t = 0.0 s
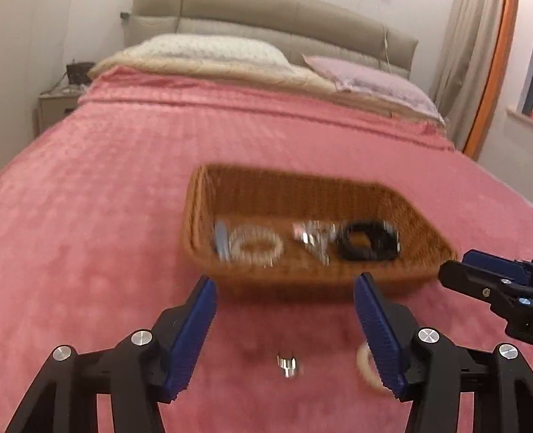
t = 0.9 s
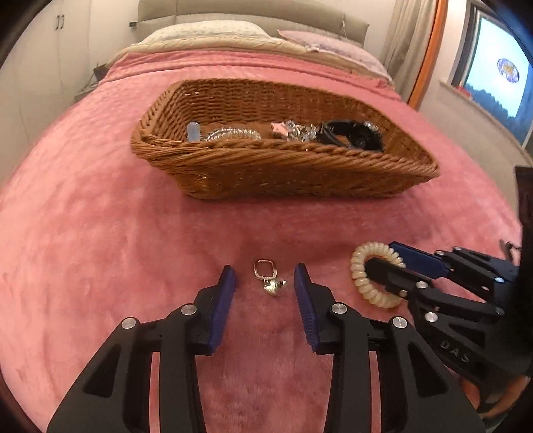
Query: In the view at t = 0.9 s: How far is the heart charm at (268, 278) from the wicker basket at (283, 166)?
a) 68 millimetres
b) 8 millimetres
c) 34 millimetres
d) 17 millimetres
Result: a)
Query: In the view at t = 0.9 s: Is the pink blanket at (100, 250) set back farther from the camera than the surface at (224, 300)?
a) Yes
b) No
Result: a)
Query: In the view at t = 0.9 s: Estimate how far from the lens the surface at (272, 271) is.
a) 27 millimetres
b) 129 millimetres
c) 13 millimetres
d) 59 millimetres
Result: b)
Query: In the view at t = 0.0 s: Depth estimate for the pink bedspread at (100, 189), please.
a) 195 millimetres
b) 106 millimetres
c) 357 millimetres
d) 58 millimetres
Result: c)
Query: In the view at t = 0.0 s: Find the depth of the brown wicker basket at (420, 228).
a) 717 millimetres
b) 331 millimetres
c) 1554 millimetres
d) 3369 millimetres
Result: b)
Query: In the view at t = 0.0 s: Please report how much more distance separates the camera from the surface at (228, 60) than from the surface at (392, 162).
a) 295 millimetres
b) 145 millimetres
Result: a)
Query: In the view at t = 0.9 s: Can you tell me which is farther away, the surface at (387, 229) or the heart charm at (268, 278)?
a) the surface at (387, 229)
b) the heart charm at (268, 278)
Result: a)
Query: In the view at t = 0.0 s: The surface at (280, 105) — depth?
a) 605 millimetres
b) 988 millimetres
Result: b)
